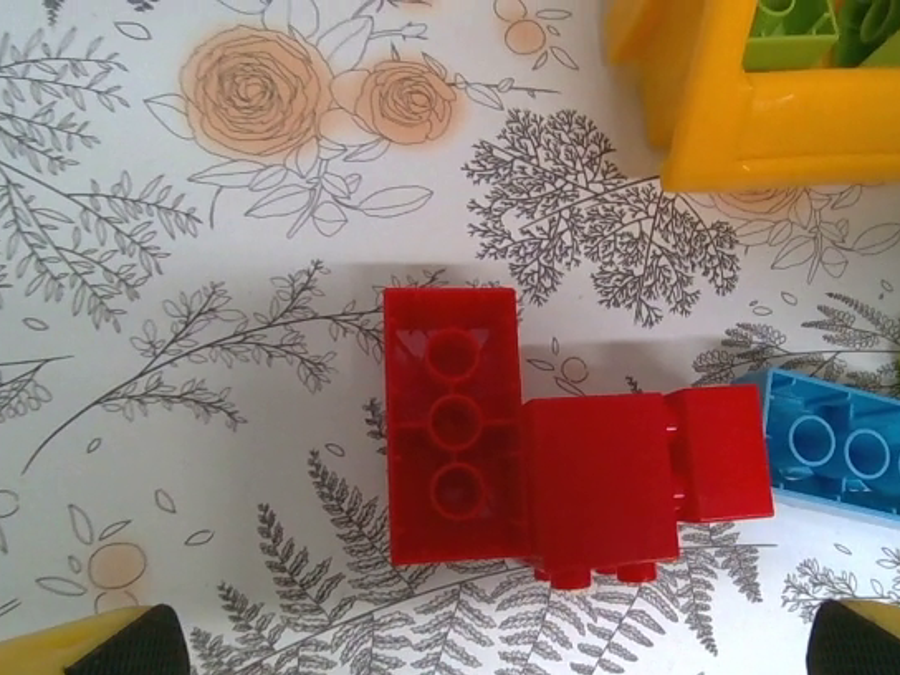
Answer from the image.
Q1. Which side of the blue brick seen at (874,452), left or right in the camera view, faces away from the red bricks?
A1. right

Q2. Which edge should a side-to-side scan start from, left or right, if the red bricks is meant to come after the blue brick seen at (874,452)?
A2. right

